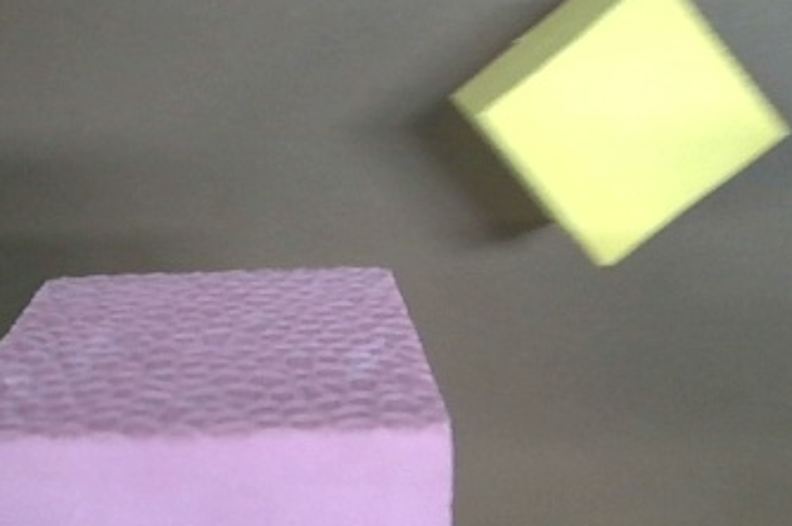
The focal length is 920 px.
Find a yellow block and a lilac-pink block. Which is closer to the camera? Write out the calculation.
Yellow block: pixel (620, 105), depth ≈ 26.0 cm
Lilac-pink block: pixel (176, 446), depth ≈ 9.9 cm
Depths: 9.9 < 26.0
Closer to the camera: lilac-pink block
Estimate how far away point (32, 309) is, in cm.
14.3
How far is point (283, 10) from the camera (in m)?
0.32
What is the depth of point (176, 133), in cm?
32.5
